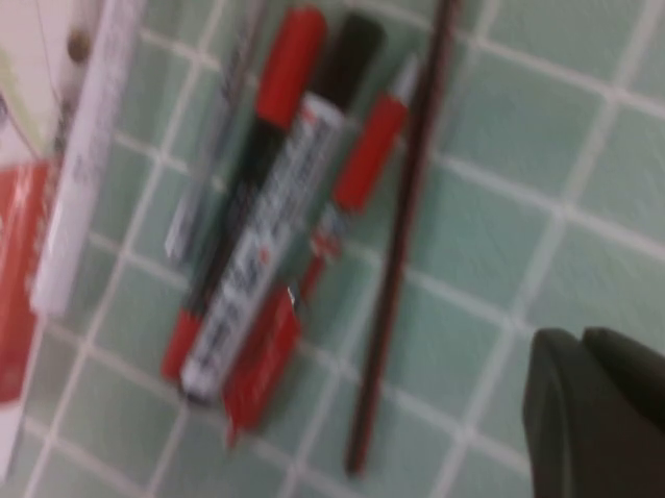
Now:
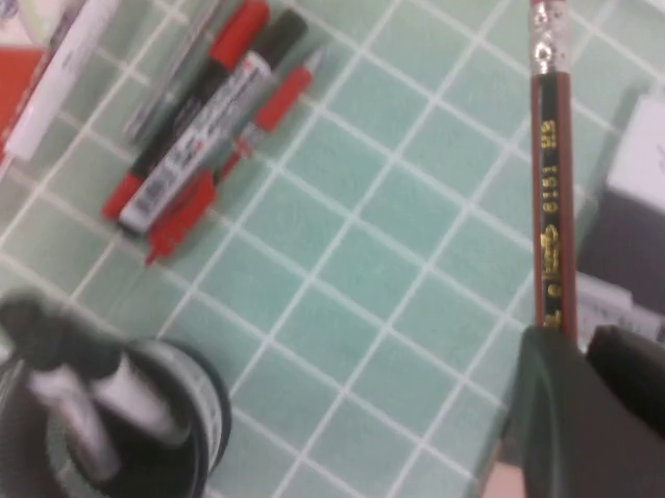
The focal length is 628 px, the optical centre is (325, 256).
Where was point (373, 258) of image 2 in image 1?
hidden
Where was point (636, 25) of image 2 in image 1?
out of view
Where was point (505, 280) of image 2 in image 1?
out of view
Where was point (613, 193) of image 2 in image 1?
out of view
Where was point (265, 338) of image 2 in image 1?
out of view
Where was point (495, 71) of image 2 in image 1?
out of view
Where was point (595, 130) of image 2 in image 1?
out of view
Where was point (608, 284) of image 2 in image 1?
out of view
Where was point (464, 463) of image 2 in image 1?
out of view
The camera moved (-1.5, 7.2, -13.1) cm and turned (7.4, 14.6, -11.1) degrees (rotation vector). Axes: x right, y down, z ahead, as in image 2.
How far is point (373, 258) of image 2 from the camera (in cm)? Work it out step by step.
In image 1: hidden, so can't triangulate
Depth by eye ≈ 35.4 cm
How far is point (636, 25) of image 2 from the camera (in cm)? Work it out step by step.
In image 1: out of view, so can't triangulate
Depth by eye ≈ 37.3 cm
